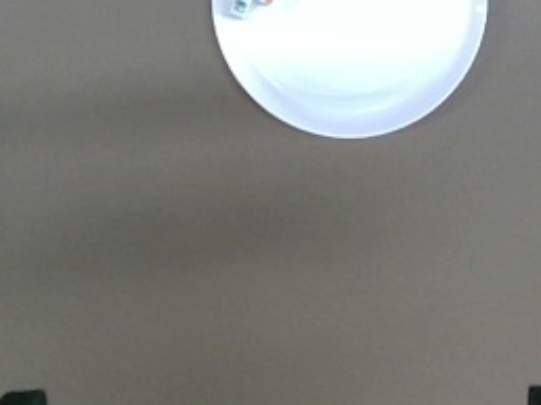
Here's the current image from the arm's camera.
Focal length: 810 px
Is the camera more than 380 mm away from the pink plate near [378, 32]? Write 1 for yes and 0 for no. 1
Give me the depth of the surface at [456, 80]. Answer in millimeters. 537 mm
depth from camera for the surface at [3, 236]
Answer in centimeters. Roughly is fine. 62 cm
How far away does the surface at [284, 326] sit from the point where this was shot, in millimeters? 614 mm
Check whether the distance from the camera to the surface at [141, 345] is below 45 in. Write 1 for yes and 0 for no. 1
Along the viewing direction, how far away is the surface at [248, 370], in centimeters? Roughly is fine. 63 cm
